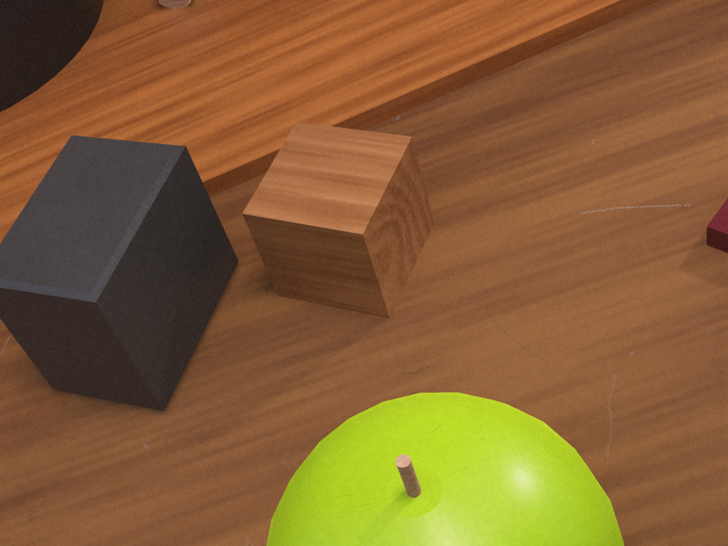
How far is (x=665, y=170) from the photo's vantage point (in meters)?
0.315

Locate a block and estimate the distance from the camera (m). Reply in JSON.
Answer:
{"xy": [114, 270], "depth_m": 0.268}

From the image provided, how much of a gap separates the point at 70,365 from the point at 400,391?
8.4 centimetres

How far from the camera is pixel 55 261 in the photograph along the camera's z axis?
0.891ft

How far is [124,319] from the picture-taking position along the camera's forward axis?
10.79 inches

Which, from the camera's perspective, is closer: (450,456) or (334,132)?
(450,456)

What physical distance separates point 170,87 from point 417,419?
20.0 cm

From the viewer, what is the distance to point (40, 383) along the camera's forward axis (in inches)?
12.35

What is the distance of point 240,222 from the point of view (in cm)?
33.7

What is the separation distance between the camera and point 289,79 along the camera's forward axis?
1.192ft

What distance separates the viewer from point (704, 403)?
267 millimetres

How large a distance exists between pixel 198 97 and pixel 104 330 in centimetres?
11.8

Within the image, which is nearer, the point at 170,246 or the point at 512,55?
the point at 170,246

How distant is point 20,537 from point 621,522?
0.474 feet

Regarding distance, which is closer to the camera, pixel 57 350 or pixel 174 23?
pixel 57 350

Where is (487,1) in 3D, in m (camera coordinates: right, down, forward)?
(0.039, -0.087, 0.367)

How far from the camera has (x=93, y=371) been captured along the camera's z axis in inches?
11.49

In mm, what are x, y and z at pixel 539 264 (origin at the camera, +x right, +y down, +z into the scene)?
(46, -2, 303)
